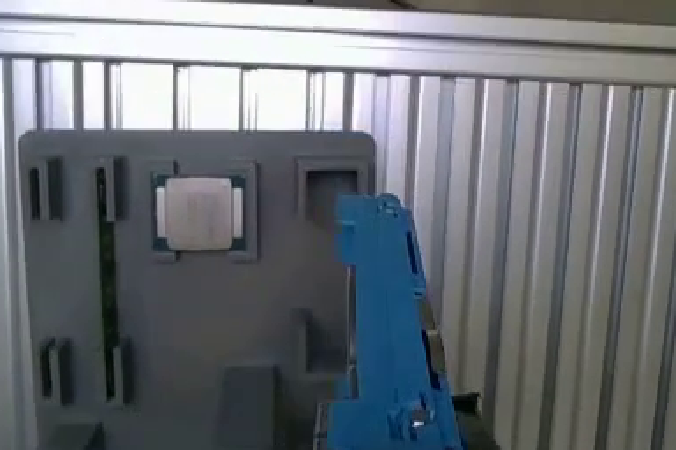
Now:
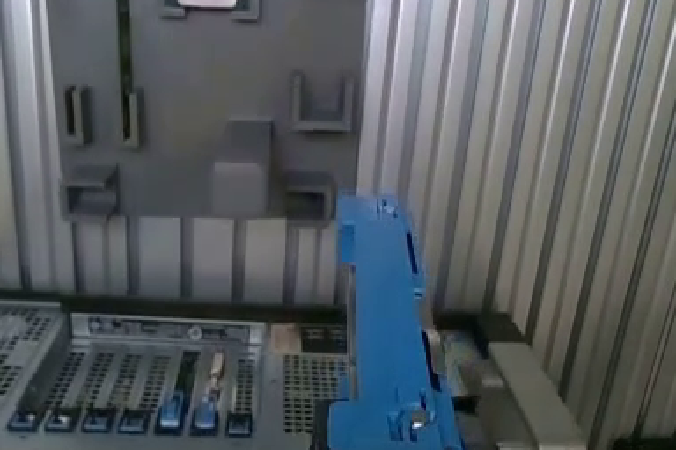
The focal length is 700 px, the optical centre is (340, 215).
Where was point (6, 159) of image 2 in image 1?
out of view
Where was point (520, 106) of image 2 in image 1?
[552, 332]
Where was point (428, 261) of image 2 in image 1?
out of view
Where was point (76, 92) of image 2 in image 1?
[54, 347]
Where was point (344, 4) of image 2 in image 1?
hidden
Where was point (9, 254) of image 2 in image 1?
out of view
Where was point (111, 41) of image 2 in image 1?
[96, 290]
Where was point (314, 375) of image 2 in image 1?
out of view
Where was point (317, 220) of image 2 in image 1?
out of view
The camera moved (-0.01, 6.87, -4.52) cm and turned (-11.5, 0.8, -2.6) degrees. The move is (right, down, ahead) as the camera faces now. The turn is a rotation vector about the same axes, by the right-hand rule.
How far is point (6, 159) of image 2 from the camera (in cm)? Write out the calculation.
Same point in image 1: out of view, so can't triangulate
Estimated depth ~ 48.0 cm
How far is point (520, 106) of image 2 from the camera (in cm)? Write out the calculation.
Same point in image 1: (552, 332)
Lens distortion: small
Without the rotation = (552, 332) rotated by (11.5, -0.8, 2.6) degrees = (536, 199)
Disparity in y = 199 - 106 = 93 px
Pixels from centre = 199 - 215 = -16 px
Depth = (focal length * move down - pixels from centre * move ahead) / disparity = (700 * 6.87 - (-16) * (-4.52)) / 93 = (4809 - 72.32) / 93 = 4736.68 / 93 = 50.9 cm
